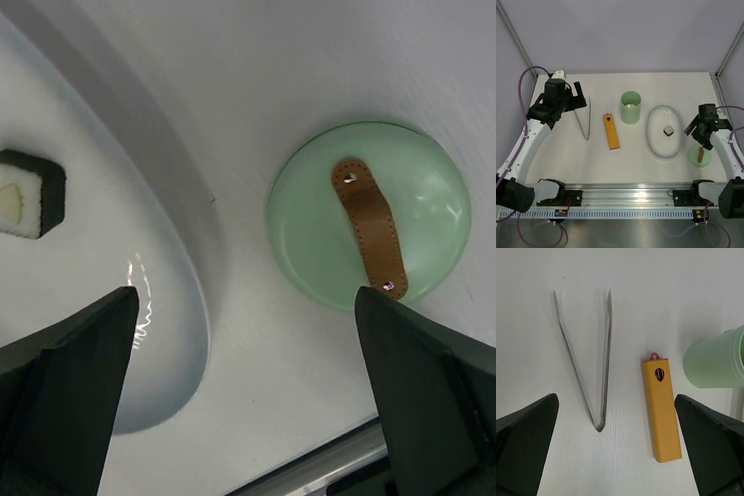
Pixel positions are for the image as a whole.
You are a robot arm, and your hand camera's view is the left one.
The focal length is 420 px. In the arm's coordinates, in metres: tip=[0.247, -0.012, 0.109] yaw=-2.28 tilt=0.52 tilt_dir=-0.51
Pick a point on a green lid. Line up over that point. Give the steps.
Green lid: at (369, 211)
Where the gripper would land: (265, 222)
Offset right in the image ≈ 0.051 m
Offset up in the image ≈ 0.015 m
Image right, in the arm's axes = (cos(yaw), sin(yaw)) = (cos(-2.28), sin(-2.28)) = (-0.651, -0.759)
Image up, in the arm's axes = (-sin(yaw), cos(yaw)) = (0.759, -0.651)
Move = offset right · image right + offset up · image up = 0.051 · (-0.651, -0.759) + 0.015 · (0.759, -0.651) = (-0.022, -0.048) m
Goal = tip + move = (0.247, -0.012) + (-0.022, -0.048) = (0.225, -0.060) m
Distance to move = √((-0.022)² + (-0.048)²) = 0.053 m
Lined up before the move (within 0.02 m)? 0.053 ≥ 0.02, so no
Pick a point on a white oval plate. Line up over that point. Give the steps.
White oval plate: at (183, 303)
Where the gripper would land: (265, 222)
Offset right in the image ≈ -0.047 m
Offset up in the image ≈ -0.050 m
Image right, in the arm's axes = (cos(yaw), sin(yaw)) = (cos(-2.28), sin(-2.28)) = (-0.651, -0.759)
Image up, in the arm's axes = (-sin(yaw), cos(yaw)) = (0.759, -0.651)
Move = offset right · image right + offset up · image up = -0.047 · (-0.651, -0.759) + (-0.050) · (0.759, -0.651) = (-0.007, 0.068) m
Goal = tip + move = (0.247, -0.012) + (-0.007, 0.068) = (0.240, 0.056) m
Distance to move = √((-0.007)² + 0.068²) = 0.068 m
Lined up before the move (within 0.02 m)? 0.068 ≥ 0.02, so no
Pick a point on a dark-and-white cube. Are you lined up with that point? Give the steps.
Dark-and-white cube: at (18, 193)
Where the gripper would land: (265, 222)
Offset right in the image ≈ -0.128 m
Offset up in the image ≈ 0.019 m
Image right, in the arm's axes = (cos(yaw), sin(yaw)) = (cos(-2.28), sin(-2.28)) = (-0.651, -0.759)
Image up, in the arm's axes = (-sin(yaw), cos(yaw)) = (0.759, -0.651)
Move = offset right · image right + offset up · image up = -0.128 · (-0.651, -0.759) + 0.019 · (0.759, -0.651) = (0.098, 0.085) m
Goal = tip + move = (0.247, -0.012) + (0.098, 0.085) = (0.345, 0.073) m
Distance to move = √(0.098² + 0.085²) = 0.130 m
Lined up (within 0.02 m)? 0.130 ≥ 0.02, so no
